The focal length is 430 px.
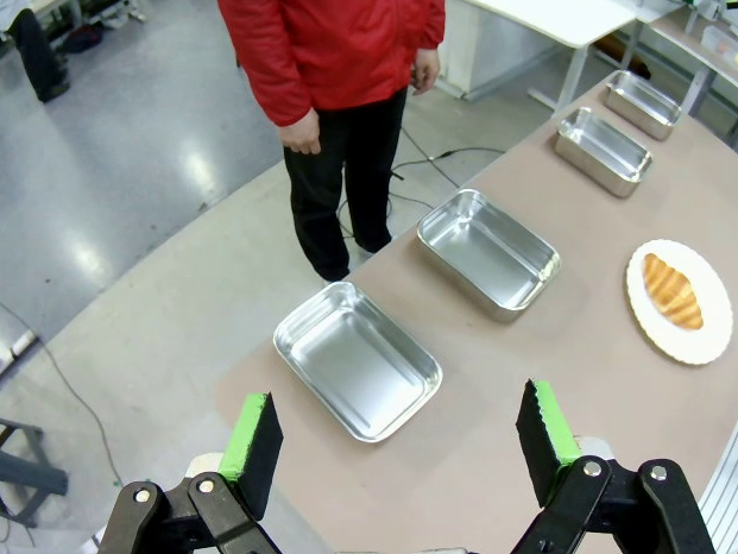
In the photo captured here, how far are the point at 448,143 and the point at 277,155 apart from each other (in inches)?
32.45

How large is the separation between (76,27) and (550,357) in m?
4.671

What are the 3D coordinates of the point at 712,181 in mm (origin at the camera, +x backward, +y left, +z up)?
(-710, -745, 212)

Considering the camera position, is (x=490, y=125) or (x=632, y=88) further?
(x=490, y=125)

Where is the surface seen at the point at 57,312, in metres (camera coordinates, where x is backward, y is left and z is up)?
(-1.577, 1.393, -0.150)

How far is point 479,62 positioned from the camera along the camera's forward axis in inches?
77.94

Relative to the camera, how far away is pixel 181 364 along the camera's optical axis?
146.9 centimetres

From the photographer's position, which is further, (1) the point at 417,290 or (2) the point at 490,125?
(2) the point at 490,125

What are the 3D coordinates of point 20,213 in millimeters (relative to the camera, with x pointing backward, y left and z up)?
(-1898, 2010, 378)

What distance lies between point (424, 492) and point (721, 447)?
455mm

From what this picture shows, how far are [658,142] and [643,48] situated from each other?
258.9cm

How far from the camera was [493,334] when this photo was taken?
555mm

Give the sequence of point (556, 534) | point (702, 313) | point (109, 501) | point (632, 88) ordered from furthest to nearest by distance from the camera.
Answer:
point (109, 501) → point (632, 88) → point (702, 313) → point (556, 534)

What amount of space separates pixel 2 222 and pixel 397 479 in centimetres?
265.2

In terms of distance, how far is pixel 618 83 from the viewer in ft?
2.736

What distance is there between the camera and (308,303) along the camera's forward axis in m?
0.525

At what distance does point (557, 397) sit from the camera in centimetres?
50.5

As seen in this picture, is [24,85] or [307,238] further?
[24,85]

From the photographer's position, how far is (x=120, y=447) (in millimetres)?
1296

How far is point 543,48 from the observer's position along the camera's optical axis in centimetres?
231.2

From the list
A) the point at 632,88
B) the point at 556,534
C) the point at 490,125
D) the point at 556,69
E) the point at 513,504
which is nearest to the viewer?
the point at 556,534

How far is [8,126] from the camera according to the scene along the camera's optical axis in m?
2.396

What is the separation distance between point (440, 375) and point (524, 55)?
2.408 meters
